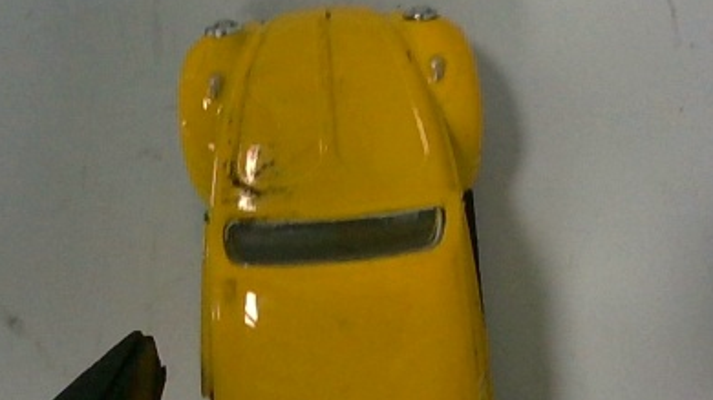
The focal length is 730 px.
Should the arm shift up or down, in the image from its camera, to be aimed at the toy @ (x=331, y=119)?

up

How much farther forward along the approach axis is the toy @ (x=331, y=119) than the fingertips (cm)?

~1.6cm

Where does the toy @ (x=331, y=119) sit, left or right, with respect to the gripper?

left

